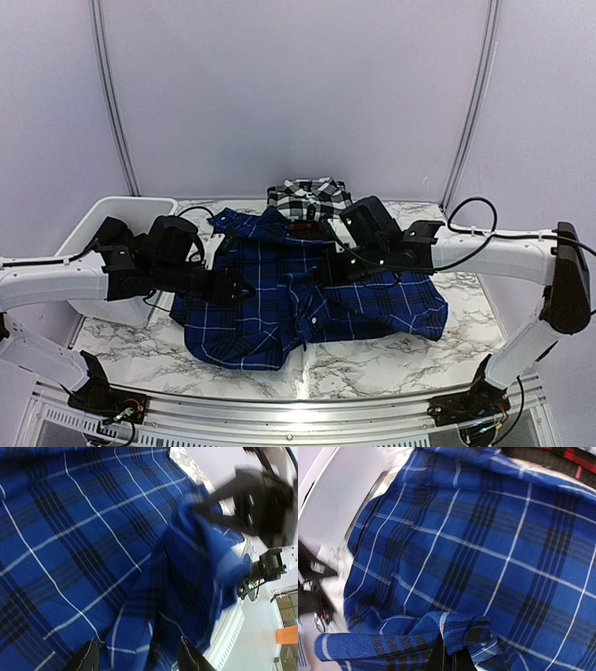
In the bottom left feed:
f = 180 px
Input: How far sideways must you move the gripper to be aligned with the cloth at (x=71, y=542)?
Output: left: 9.5 cm
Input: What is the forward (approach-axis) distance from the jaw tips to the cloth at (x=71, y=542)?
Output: 16.6 cm
